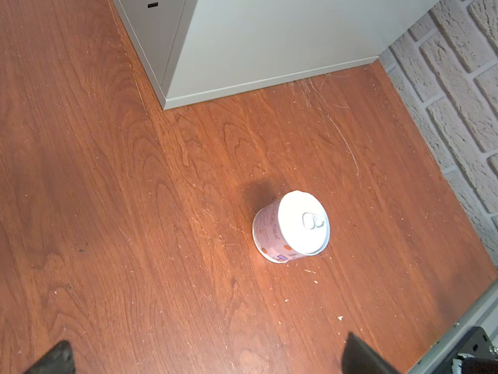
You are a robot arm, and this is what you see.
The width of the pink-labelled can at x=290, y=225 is 96 millimetres.
